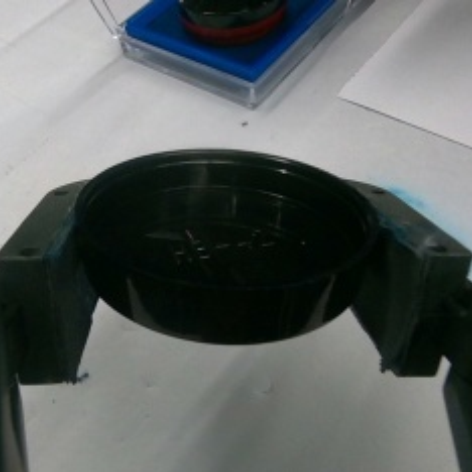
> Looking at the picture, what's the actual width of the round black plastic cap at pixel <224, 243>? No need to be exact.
6cm
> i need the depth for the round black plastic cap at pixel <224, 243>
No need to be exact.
10cm
